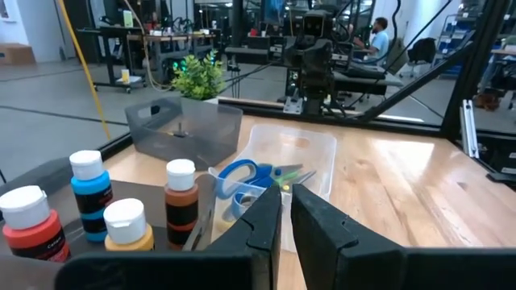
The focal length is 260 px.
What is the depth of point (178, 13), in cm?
430.9
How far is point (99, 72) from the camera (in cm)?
482.6
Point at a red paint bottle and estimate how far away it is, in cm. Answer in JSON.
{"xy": [33, 232], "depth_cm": 19.9}
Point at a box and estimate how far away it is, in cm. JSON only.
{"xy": [17, 55], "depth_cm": 470.2}
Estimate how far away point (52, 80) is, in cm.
449.9
